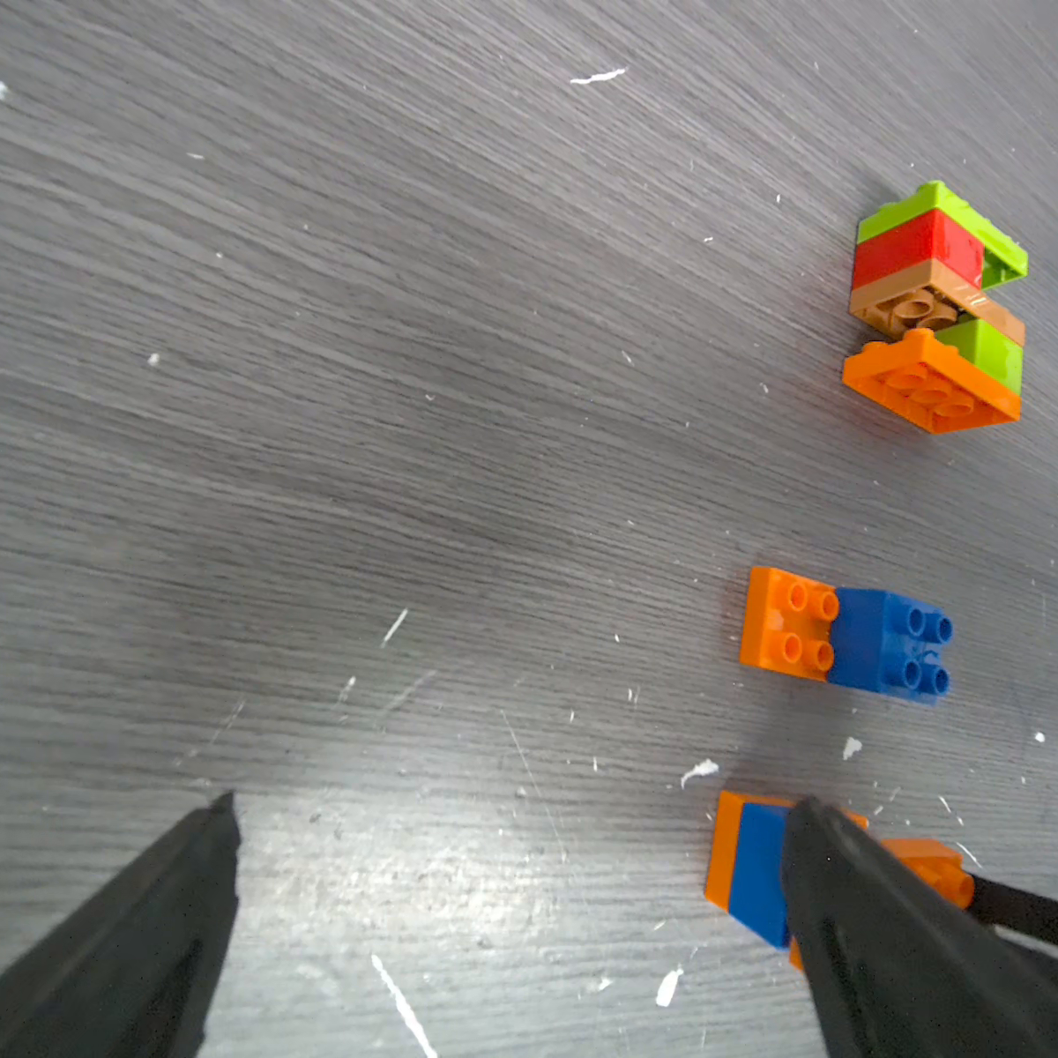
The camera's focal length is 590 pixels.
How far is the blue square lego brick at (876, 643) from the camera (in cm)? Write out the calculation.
Actual size ≈ 3.6 cm
Opposite edges: (831, 638), (940, 651)
Size in pixels = √((940 − 831)² + (651 − 638)²) = 110 px
Depth = focal length × actual size / size in pixels = 590 × 3.6 / 110 = 19.3 cm
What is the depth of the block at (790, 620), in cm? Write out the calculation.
Actual size ≈ 3.1 cm
Opposite edges: (783, 673), (797, 575)
Size in pixels = √((797 − 783)² + (673 − 575)²) = 99 px
Depth = focal length × actual size / size in pixels = 590 × 3.1 / 99 = 18.5 cm
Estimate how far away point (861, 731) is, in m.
0.227
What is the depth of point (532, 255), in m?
0.177
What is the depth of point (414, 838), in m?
0.151
